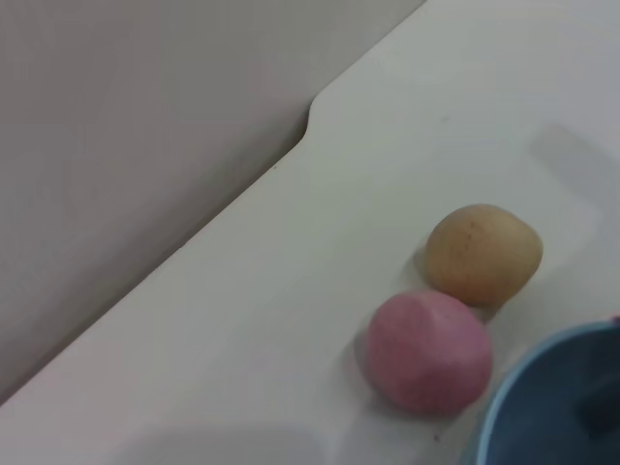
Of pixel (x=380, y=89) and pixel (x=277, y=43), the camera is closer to pixel (x=277, y=43).
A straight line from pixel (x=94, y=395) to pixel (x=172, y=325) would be 5.6 centimetres long.
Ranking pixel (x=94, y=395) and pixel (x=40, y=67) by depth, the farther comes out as pixel (x=94, y=395).
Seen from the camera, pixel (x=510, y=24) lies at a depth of 53.8 centimetres.
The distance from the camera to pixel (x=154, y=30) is 31.5 centimetres.
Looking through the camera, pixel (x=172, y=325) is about 35.1 centimetres away.
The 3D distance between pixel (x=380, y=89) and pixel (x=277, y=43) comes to 11.3 centimetres.
